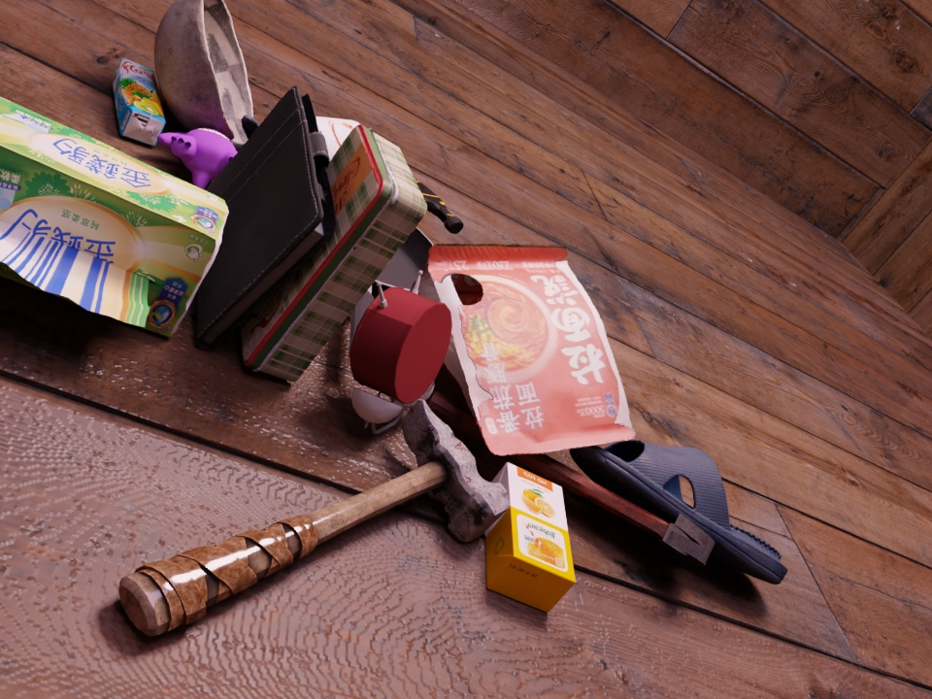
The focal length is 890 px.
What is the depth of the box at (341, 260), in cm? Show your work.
Opposite edges: (397, 145), (275, 377)
Real size ≈ 22.0 cm
Apparent size = sqrt((397 - 275)^2 + (377 - 145)^2) = 262 px
Distance from the camera = focal length * real size / apparent size = 890 * 22.0 / 262 = 74.7 cm
